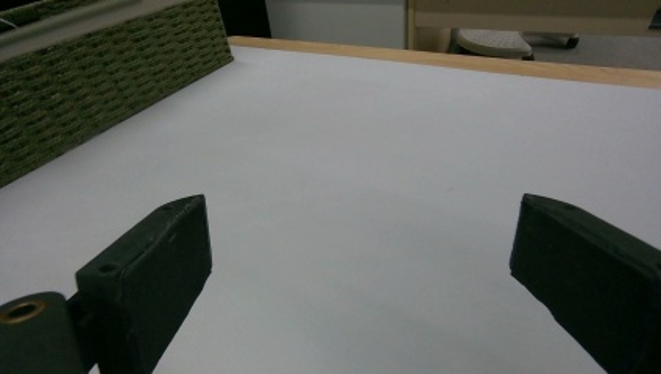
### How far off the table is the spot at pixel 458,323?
0.000 m.

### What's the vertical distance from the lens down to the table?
0.186 m.

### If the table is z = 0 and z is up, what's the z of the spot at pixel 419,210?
0.000 m.

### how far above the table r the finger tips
0.107 m.

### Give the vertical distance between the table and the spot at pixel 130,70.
0.051 m.

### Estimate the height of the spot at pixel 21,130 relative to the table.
0.044 m.

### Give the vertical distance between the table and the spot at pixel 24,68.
0.094 m.

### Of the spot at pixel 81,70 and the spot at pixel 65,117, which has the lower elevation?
The spot at pixel 65,117.

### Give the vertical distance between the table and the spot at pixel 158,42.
0.069 m.

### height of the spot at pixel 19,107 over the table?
0.064 m.

